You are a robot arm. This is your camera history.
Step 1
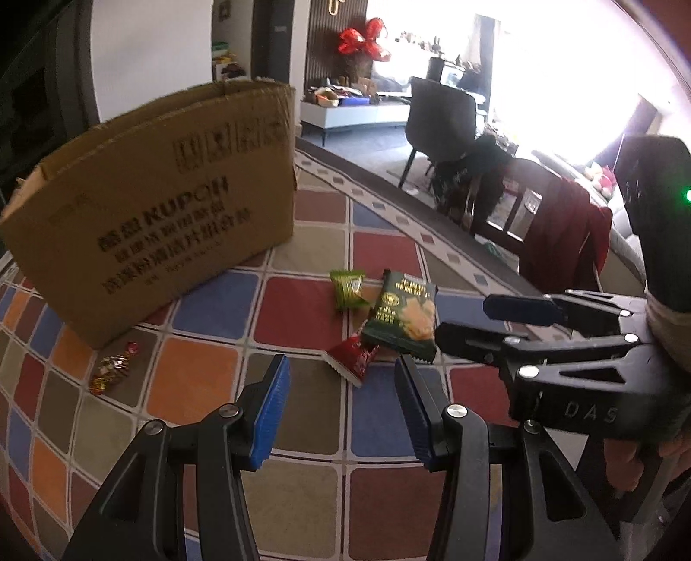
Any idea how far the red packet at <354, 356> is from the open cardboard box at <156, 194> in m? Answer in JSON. {"value_m": 0.170}
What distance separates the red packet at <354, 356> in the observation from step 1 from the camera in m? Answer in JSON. {"value_m": 0.175}
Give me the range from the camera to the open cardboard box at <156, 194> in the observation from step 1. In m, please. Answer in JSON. {"value_m": 0.130}
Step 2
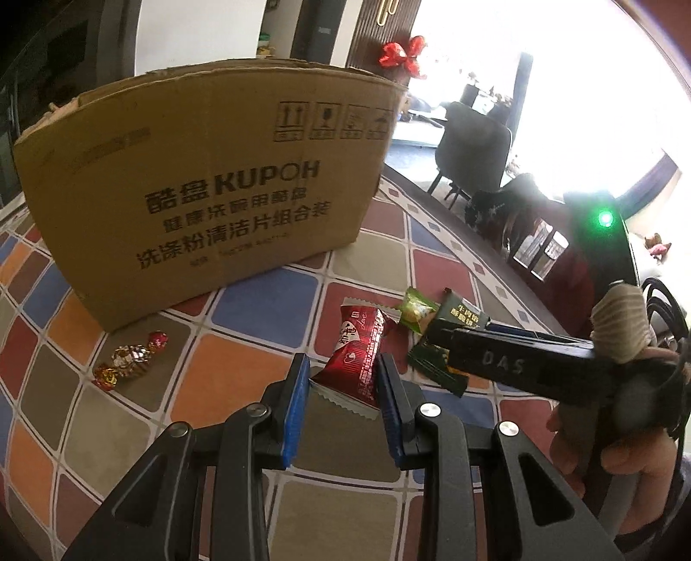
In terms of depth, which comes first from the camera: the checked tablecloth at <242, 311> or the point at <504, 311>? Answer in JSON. {"value": "checked tablecloth at <242, 311>"}
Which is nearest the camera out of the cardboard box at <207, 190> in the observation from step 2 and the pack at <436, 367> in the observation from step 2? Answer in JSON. {"value": "cardboard box"}
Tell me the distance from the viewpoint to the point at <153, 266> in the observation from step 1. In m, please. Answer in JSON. {"value_m": 0.162}
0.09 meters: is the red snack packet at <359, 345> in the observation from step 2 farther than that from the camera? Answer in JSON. {"value": true}
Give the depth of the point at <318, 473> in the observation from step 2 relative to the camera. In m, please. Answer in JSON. {"value_m": 0.125}
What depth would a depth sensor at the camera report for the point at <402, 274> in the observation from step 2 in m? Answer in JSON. {"value_m": 0.238}
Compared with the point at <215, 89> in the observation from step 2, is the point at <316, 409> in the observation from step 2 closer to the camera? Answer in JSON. {"value": false}
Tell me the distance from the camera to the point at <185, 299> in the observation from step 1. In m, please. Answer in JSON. {"value_m": 0.206}
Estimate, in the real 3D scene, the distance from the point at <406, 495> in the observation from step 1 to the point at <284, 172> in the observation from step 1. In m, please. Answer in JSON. {"value_m": 0.250}
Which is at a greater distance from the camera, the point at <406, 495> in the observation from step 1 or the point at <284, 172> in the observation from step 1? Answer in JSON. {"value": "point at <284, 172> in the observation from step 1"}
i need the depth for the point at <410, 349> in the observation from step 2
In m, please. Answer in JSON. {"value_m": 0.186}
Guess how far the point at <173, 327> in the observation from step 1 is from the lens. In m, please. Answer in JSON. {"value_m": 0.188}
